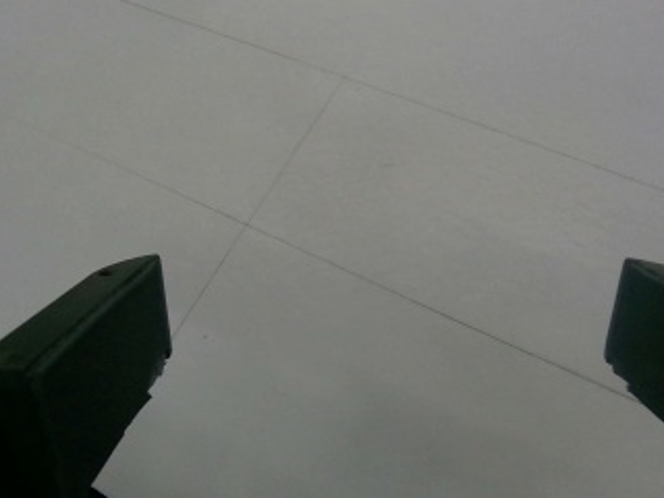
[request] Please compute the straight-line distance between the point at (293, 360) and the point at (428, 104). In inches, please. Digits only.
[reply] 5.3
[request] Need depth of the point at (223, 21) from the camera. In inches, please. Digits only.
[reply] 9.7
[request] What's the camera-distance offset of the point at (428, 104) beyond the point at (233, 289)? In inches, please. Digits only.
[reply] 1.3
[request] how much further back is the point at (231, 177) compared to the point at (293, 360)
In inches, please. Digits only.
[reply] 1.4
